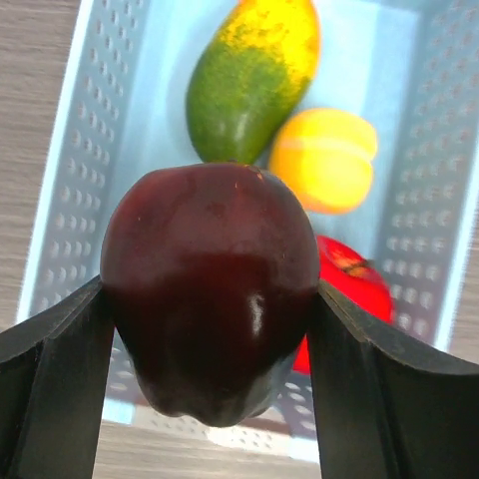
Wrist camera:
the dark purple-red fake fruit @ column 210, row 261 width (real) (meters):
0.063
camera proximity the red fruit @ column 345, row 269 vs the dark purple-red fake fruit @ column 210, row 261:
dark purple-red fake fruit
